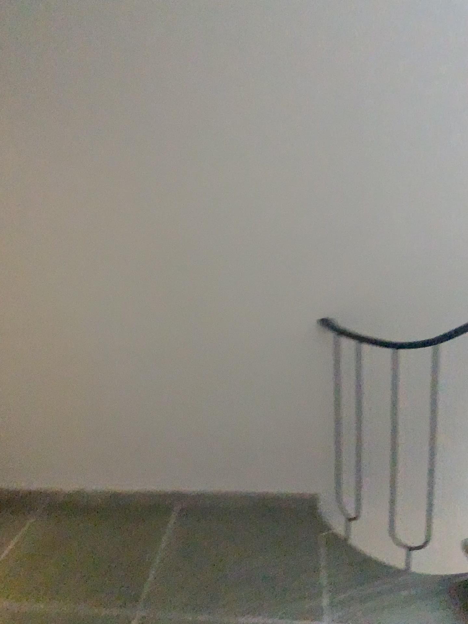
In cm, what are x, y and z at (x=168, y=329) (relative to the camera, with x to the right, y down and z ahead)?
(-30, 11, 239)

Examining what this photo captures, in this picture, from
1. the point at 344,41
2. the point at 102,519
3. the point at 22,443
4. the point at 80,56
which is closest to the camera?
the point at 344,41

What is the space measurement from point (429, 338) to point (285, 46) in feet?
4.44

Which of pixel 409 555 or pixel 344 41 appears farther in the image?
pixel 409 555

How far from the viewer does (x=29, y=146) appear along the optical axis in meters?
2.29

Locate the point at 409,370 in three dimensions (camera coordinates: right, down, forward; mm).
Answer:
(776, 288, 2285)

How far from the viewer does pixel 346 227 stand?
219cm

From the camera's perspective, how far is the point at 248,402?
2414 mm

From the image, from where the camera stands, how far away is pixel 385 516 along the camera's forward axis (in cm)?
245

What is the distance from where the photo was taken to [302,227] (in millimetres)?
2219

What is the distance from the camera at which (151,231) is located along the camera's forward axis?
230 cm

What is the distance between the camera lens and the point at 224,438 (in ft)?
8.10

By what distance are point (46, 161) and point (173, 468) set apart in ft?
5.08

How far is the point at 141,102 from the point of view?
219 cm

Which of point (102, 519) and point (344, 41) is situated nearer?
point (344, 41)

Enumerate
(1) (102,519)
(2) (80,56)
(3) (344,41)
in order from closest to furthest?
(3) (344,41)
(2) (80,56)
(1) (102,519)

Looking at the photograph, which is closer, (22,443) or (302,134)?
(302,134)

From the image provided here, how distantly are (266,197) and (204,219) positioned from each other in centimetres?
28

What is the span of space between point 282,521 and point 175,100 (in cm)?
190

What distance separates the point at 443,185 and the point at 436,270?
35 centimetres

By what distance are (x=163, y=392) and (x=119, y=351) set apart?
0.28 metres

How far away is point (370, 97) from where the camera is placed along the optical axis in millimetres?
2074

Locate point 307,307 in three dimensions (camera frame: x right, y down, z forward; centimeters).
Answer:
(33, 1, 229)
